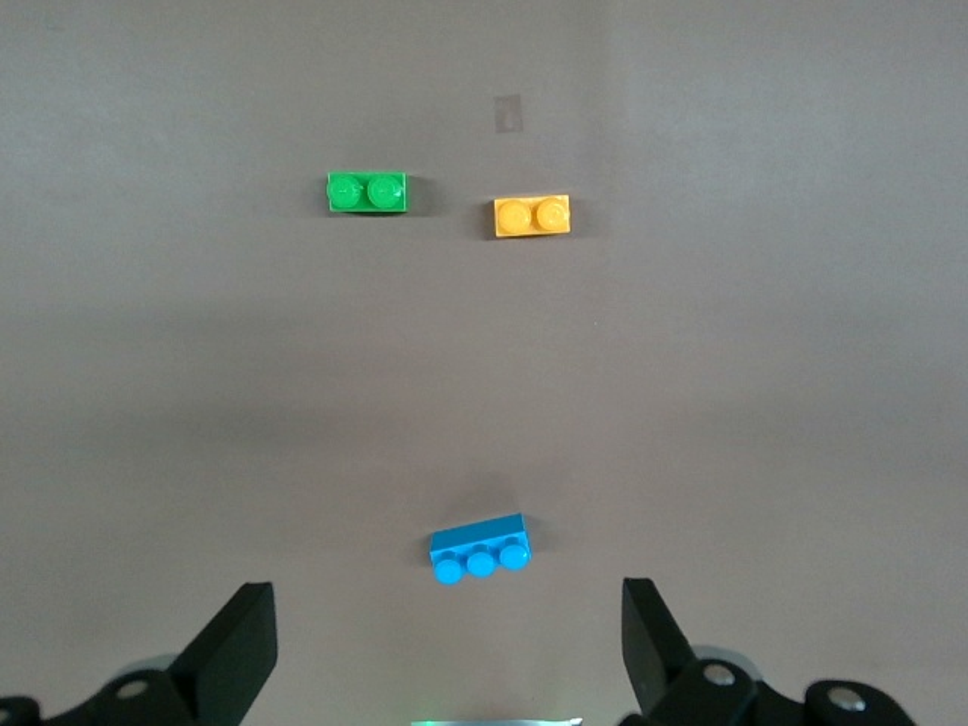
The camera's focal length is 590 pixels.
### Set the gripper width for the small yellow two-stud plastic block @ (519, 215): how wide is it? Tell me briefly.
About 3.3 cm.

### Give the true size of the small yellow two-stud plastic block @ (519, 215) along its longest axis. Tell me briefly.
6.2 cm.

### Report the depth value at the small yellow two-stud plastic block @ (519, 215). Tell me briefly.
Maybe 48.3 cm.

